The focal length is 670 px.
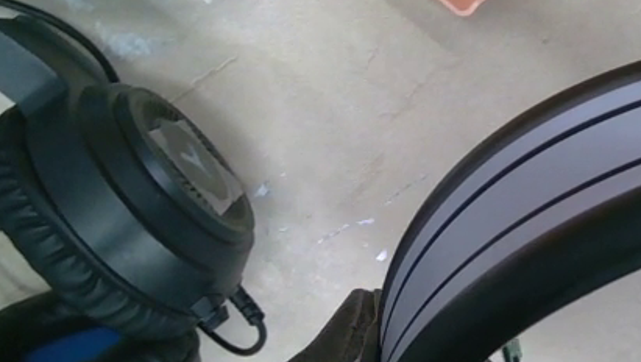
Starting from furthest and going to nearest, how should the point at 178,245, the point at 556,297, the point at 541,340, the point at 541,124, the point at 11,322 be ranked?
1. the point at 541,340
2. the point at 11,322
3. the point at 178,245
4. the point at 541,124
5. the point at 556,297

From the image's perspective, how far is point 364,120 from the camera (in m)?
0.325

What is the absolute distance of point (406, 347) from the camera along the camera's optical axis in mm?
87

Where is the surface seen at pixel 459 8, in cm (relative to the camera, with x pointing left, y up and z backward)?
(-5.8, 7.2, -27.5)

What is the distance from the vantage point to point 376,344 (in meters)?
0.104

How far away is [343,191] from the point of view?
0.338m

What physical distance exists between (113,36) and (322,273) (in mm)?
149

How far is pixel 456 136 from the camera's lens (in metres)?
0.332

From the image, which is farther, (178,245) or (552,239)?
(178,245)

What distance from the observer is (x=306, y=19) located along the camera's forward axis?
1.007 feet

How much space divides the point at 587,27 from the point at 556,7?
0.067ft

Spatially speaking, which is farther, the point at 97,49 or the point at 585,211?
the point at 97,49

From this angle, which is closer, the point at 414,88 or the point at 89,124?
the point at 89,124

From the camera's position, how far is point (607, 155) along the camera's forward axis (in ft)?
0.278

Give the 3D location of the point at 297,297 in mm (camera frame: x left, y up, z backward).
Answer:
(11, -61, -357)

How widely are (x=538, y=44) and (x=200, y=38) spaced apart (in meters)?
0.158

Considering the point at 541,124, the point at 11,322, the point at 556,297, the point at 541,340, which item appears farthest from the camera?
the point at 541,340

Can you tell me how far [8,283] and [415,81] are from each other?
21.2 centimetres

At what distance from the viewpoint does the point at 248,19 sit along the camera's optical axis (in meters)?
0.305

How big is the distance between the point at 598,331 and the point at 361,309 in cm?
31.1

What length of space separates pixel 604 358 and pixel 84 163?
1.040 feet

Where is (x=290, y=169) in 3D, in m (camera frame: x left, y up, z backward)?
(0.013, 0.006, -0.332)

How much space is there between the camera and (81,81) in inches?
10.20
